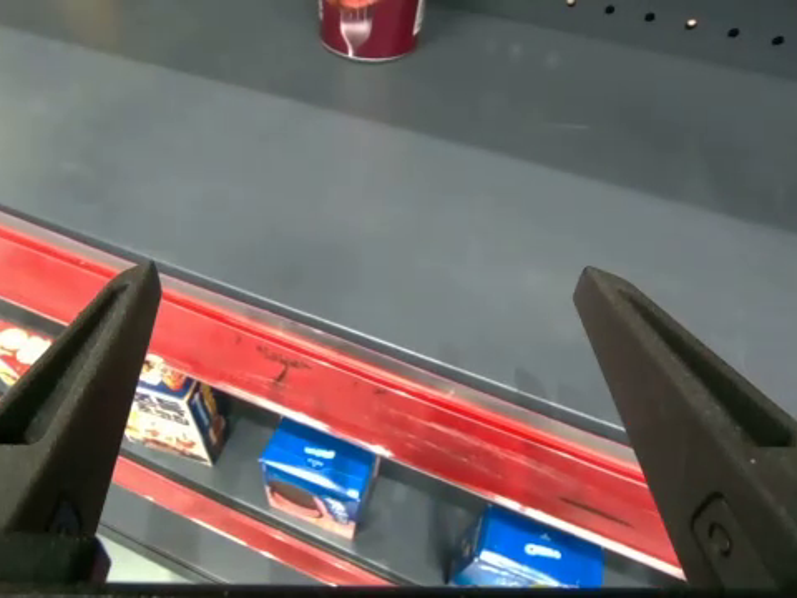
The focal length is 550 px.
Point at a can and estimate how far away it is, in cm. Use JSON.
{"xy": [371, 27], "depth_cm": 33.0}
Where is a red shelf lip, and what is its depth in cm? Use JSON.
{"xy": [518, 457], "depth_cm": 22.9}
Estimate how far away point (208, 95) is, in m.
0.337
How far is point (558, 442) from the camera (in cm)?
22.0
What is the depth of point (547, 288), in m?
0.257
